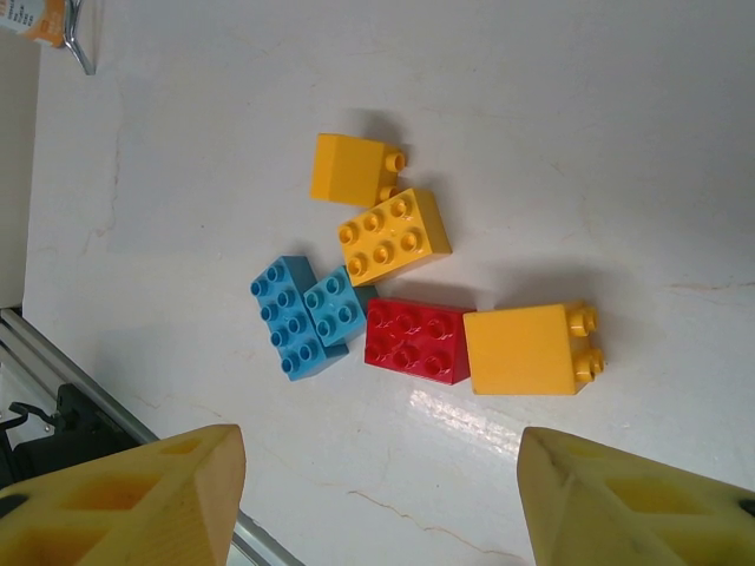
With only the camera's flash as light, would the yellow lego @ column 533, row 350 receive less flash light than the blue lego @ column 278, row 289?
=> no
Would denying that the yellow lego @ column 533, row 350 is to the right of the yellow brick @ column 358, row 170 be a mistake?
=> yes
If someone said the yellow lego @ column 533, row 350 is farther from the camera than the blue lego @ column 278, row 289, would they be wrong or right?
=> wrong
Which side of the yellow brick @ column 358, row 170, left or right in the camera view, faces away from the yellow lego @ column 533, row 350?
=> left
